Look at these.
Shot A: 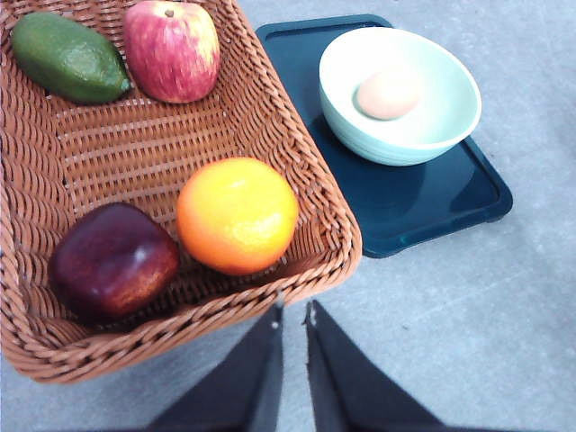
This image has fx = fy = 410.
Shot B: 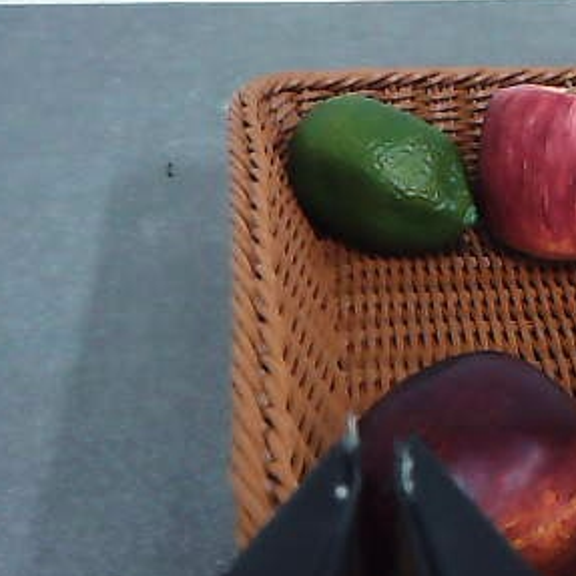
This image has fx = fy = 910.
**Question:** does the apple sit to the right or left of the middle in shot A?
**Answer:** left

